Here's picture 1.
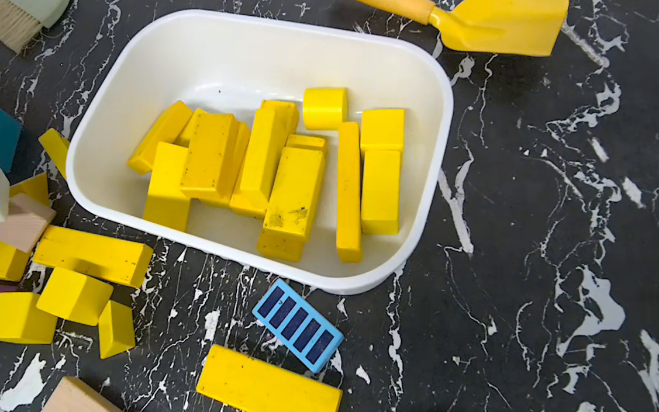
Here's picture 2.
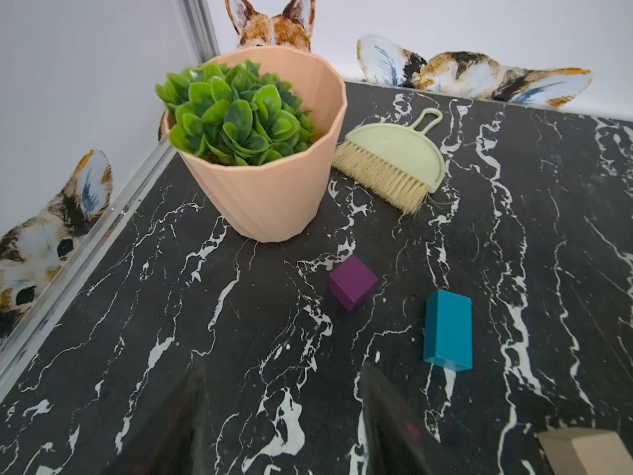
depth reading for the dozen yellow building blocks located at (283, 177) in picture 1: 27.8 centimetres
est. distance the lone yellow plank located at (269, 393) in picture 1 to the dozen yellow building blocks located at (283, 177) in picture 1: 13.3 centimetres
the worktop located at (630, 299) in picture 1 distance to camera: 24.7 centimetres
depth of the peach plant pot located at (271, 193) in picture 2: 18.8 centimetres
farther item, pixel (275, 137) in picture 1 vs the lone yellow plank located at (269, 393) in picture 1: pixel (275, 137) in picture 1
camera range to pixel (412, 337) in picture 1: 25.5 centimetres
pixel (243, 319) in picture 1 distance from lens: 27.5 centimetres
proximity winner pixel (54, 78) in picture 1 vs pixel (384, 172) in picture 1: pixel (384, 172) in picture 1
